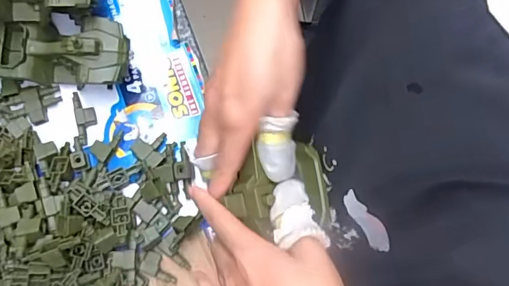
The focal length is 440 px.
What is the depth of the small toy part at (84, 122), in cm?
54.1
